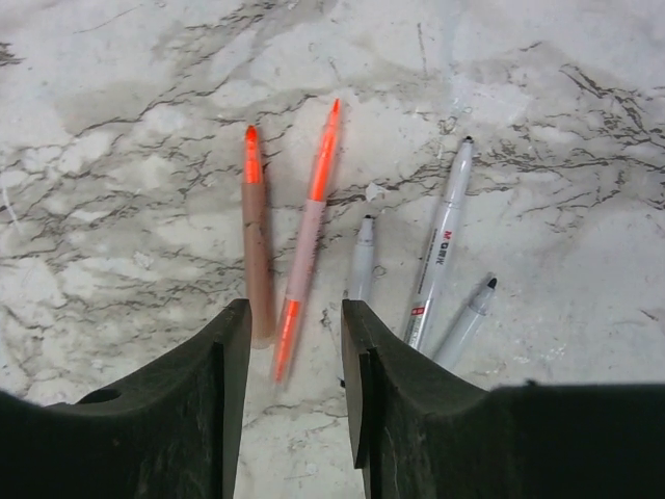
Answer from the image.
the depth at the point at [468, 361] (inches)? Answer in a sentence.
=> From the viewpoint of this photo, the point at [468, 361] is 8.5 in away.
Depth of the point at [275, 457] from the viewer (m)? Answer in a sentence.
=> From the lens, the point at [275, 457] is about 0.240 m away.
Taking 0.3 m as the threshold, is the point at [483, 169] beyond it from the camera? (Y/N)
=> N
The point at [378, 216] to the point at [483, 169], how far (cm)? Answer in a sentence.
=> The actual distance between the point at [378, 216] and the point at [483, 169] is close to 5.0 cm.
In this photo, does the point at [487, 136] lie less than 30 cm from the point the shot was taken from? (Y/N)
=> Y
